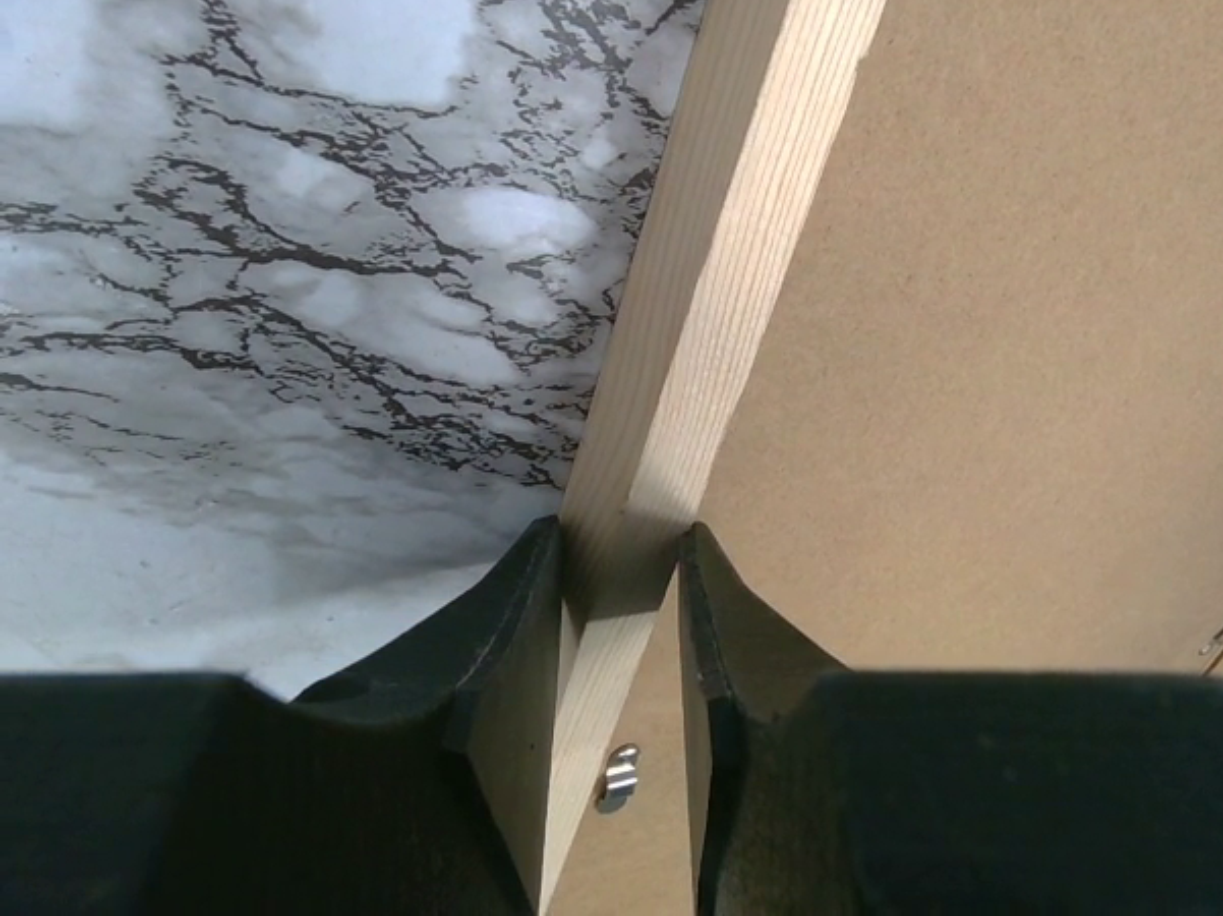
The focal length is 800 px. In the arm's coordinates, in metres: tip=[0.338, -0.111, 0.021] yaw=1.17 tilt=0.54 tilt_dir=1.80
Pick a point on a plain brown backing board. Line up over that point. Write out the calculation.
Plain brown backing board: at (1014, 446)
Spot straight below the gripper: (622, 538)
Offset right in the picture ≈ 0.100 m
Offset up in the picture ≈ -0.006 m (measured parallel to the ground, though from here the point appears above the landing spot)
Picture right, in the arm's axes = (cos(yaw), sin(yaw)) = (cos(1.17), sin(1.17)) = (0.390, 0.921)
Picture up, in the arm's axes = (-sin(yaw), cos(yaw)) = (-0.921, 0.390)
Move = offset right × picture right + offset up × picture up = 0.100 × (0.390, 0.921) + (-0.006) × (-0.921, 0.390) = (0.045, 0.090) m
Target = tip + move = (0.338, -0.111) + (0.045, 0.090) = (0.383, -0.021) m
Distance to move = √(0.045² + 0.090²) = 0.101 m
Already lined up (within 0.02 m)? 0.101 ≥ 0.02, so no
